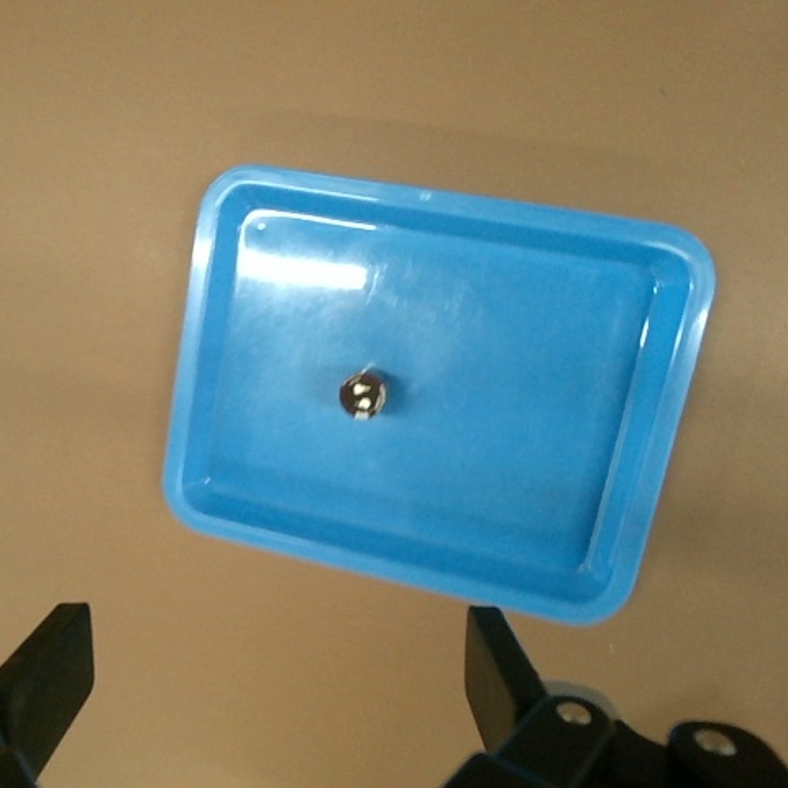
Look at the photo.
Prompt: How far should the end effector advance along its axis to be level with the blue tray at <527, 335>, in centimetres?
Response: 27.8 centimetres.

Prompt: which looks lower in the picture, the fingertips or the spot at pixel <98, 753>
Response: The spot at pixel <98, 753>.

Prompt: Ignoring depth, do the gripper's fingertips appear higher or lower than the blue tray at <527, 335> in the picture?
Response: Lower.

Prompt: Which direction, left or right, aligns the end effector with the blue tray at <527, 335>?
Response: Right.

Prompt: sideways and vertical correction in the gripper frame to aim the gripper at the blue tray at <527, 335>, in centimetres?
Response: Right: 15.3 centimetres, up: 8.3 centimetres.

